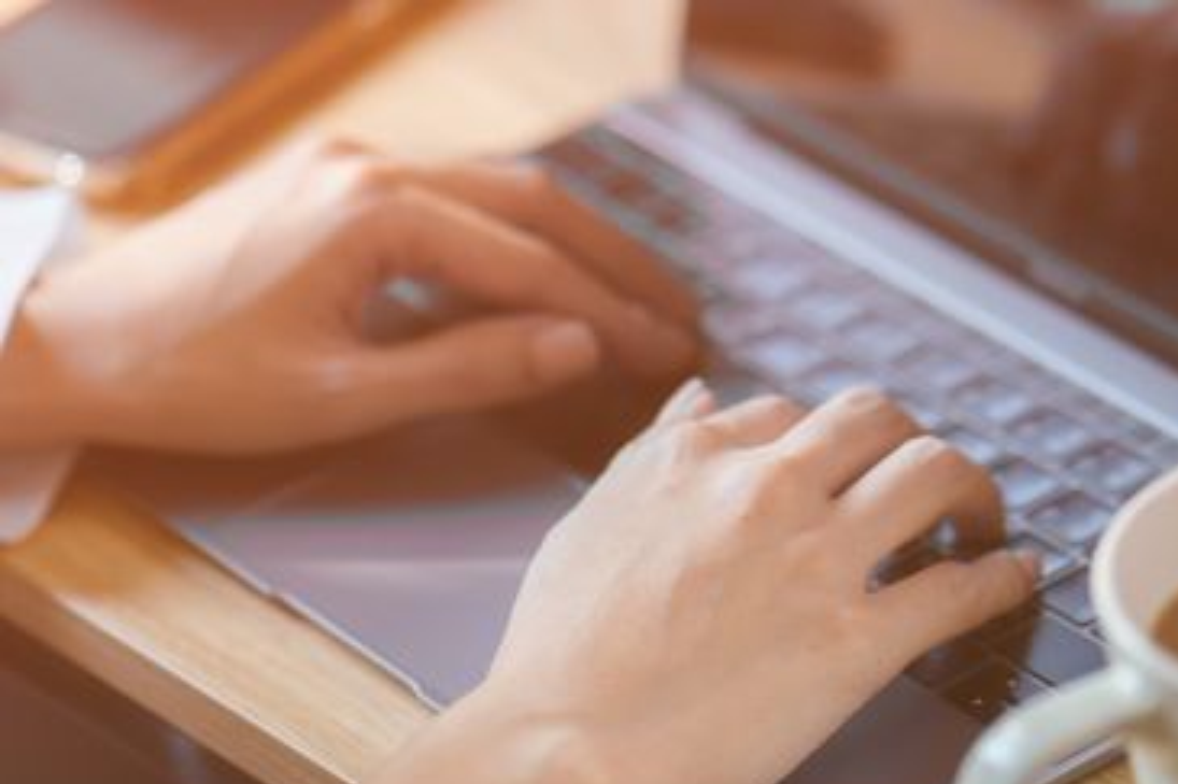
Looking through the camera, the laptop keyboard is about 908 mm away.
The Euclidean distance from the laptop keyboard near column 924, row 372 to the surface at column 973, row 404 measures 18 mm.
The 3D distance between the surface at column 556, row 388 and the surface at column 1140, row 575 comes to 236 mm.
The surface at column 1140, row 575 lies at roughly 705 mm from the camera.
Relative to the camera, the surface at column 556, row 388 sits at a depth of 906 mm.
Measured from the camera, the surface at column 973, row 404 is 896 mm away.
